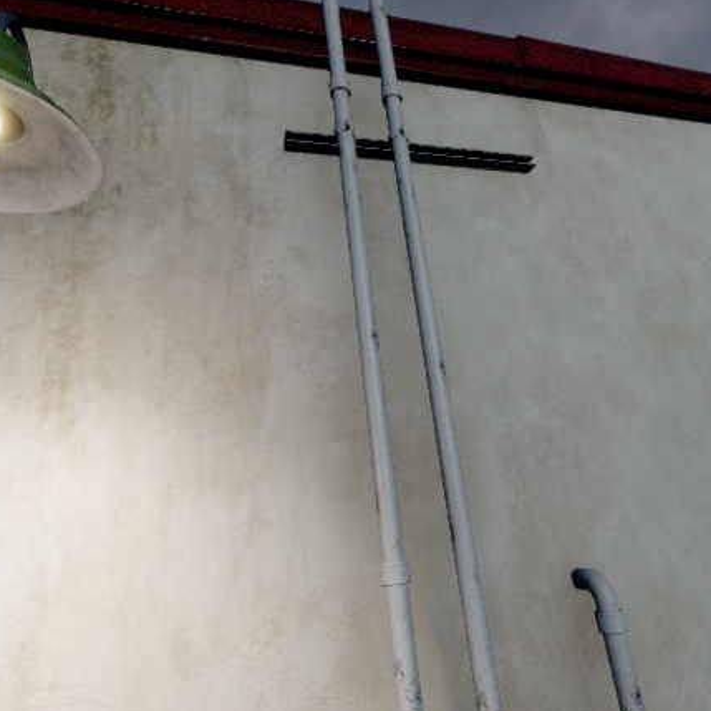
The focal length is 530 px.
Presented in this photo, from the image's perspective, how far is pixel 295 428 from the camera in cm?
155

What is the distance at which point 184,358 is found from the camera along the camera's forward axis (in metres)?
1.54

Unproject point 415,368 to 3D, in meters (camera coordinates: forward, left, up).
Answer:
(1.70, -0.19, -0.04)

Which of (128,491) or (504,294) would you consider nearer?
(128,491)

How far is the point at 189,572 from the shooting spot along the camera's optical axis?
1382 mm

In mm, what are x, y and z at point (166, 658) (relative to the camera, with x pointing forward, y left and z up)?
(1319, 434, -696)

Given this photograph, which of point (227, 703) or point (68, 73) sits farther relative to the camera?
point (68, 73)

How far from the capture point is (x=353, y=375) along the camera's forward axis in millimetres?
1644

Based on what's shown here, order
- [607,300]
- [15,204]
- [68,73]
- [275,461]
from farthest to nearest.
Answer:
[607,300] > [68,73] > [275,461] > [15,204]

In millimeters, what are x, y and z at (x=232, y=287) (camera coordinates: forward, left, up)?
(1639, 375, 214)

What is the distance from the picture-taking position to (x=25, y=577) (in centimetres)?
130

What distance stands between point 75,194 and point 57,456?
649 mm

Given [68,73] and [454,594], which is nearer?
[454,594]

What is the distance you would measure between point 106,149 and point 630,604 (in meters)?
2.14

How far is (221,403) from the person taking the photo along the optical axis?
1.52 m

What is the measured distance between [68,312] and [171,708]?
101 centimetres

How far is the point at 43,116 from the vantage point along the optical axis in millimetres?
1073

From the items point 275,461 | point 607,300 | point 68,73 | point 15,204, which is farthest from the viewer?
point 607,300

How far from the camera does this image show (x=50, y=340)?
147 centimetres

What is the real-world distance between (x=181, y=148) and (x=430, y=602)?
1.59 meters

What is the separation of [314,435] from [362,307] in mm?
397

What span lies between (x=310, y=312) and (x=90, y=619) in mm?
949

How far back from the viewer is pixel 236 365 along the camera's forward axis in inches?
61.7
